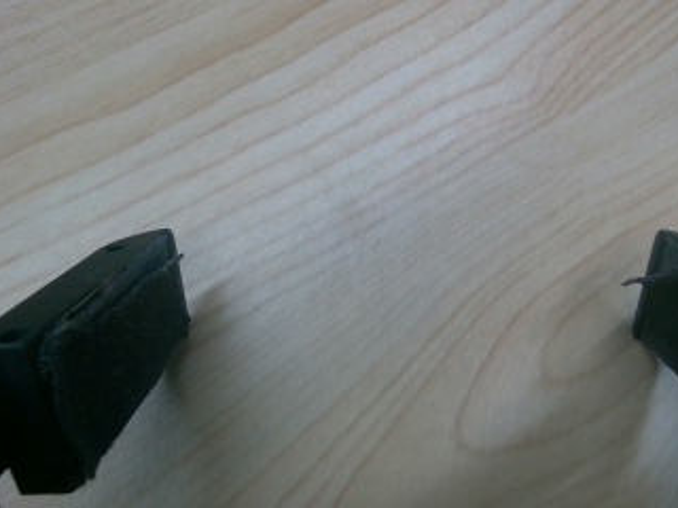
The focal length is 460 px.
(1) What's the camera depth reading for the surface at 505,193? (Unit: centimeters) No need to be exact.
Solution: 11
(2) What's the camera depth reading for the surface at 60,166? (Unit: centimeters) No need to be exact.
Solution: 11
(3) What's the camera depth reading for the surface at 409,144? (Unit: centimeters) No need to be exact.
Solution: 11
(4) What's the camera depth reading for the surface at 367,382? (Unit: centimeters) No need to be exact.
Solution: 9
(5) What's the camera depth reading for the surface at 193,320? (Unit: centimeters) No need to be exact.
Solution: 10
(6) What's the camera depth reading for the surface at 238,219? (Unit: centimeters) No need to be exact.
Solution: 11
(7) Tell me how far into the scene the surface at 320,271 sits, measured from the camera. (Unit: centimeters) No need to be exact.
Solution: 10
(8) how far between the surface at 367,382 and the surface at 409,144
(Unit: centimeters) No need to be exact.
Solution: 6
